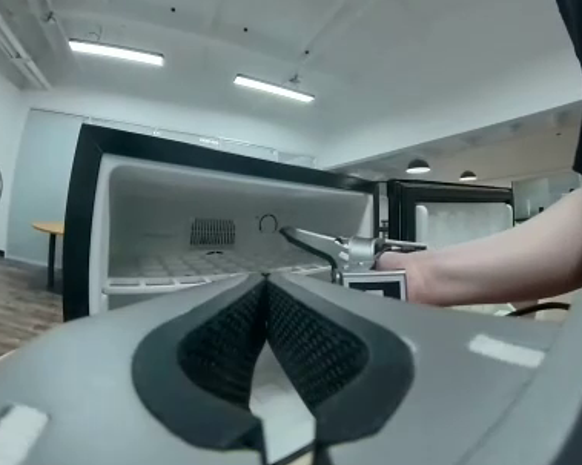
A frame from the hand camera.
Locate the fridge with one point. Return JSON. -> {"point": [214, 223]}
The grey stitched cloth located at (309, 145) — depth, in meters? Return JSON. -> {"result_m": null}
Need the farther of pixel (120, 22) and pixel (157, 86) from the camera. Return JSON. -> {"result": "pixel (157, 86)"}
